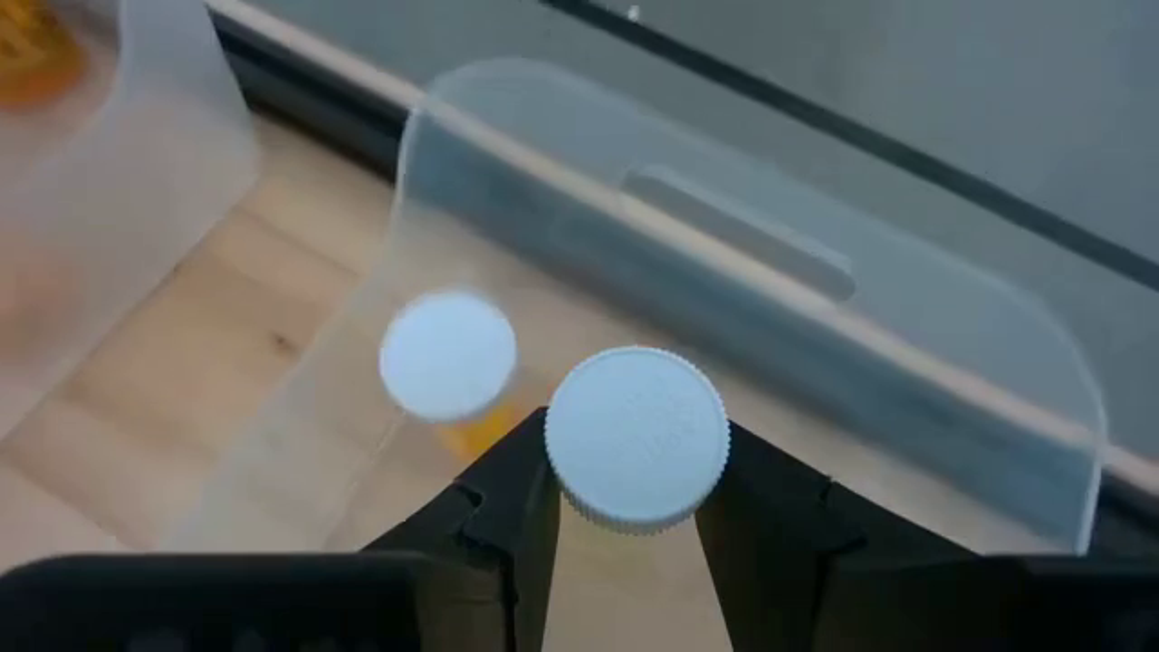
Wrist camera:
Operator: Does the width of the white cap at (638, 422) exceed 1cm?
Robot: Yes
Operator: Which one's nearer, the white cap at (638, 422) or the bottle at (42, 55)?
Robot: white cap
